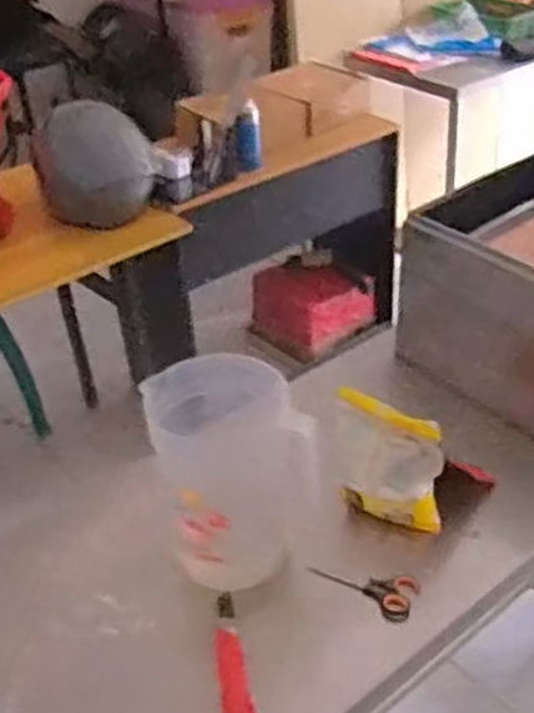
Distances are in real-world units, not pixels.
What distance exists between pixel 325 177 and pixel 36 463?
1.184 meters

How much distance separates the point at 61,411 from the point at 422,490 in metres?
1.682

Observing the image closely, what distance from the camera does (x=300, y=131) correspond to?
2.442 m

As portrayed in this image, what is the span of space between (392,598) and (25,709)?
17.08 inches

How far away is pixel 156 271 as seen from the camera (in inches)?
84.16

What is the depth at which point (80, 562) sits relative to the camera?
1.054 m

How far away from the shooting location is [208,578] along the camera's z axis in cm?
99.5

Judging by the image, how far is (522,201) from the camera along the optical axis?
1382 millimetres

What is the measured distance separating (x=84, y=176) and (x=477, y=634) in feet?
4.320

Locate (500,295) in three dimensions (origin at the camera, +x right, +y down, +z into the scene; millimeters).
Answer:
(352, -91, 1259)

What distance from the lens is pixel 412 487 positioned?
3.525ft

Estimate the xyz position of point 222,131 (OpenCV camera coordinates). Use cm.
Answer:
(-10.0, -54.7, 216.1)

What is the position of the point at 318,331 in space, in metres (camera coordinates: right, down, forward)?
(0.164, -0.073, 2.606)

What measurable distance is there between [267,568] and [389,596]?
0.495 ft

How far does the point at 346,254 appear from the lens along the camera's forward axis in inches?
108.39

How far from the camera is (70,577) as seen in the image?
103.4 cm

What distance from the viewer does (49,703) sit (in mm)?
978
